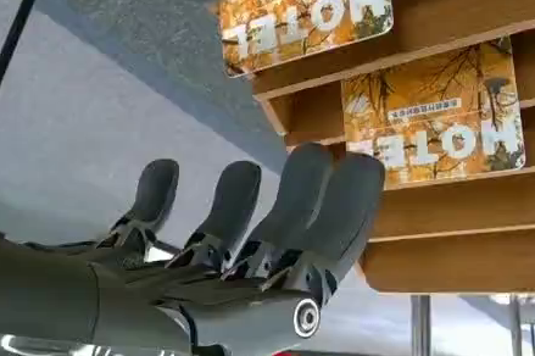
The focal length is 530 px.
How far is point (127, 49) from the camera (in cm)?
155.4
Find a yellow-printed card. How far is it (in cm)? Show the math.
Location: (433, 110)
Edges: (346, 128), (518, 102)
Span in the image = sqrt((518 - 346)^2 + (128 - 102)^2) = 174 px
Actual span ≈ 5.1 cm
Distance from the camera = focal length * actual span / span in the image = 530 * 5.1 / 174 = 15.5 cm
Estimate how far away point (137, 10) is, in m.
1.396
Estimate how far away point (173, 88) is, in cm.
171.1
